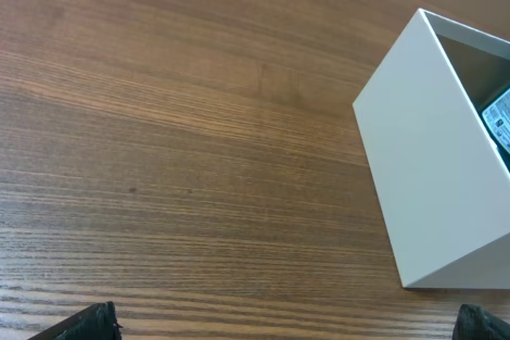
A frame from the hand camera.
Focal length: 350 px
[request] How much more must the gripper move forward for its fingers to be level with the box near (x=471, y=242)?
[reply] 95 millimeters.
[request] Find the left/right offset of the box relative to the tips of the gripper.
[reply] 103 millimeters right.
